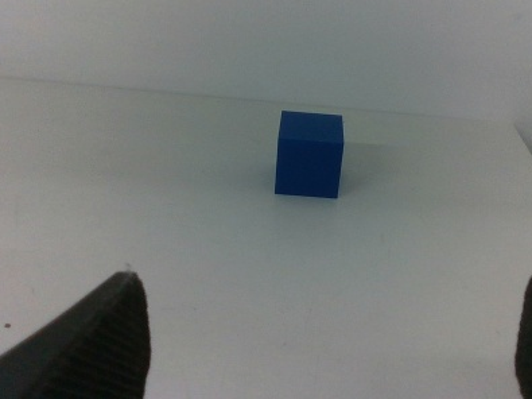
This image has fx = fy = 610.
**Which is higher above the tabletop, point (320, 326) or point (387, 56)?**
point (387, 56)

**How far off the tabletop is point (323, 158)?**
4cm

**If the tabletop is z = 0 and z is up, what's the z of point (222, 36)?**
7cm

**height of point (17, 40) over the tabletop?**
4cm

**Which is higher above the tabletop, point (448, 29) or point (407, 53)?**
point (448, 29)

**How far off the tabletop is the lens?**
26cm

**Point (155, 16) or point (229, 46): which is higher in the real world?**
point (155, 16)

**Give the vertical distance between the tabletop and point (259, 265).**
0cm

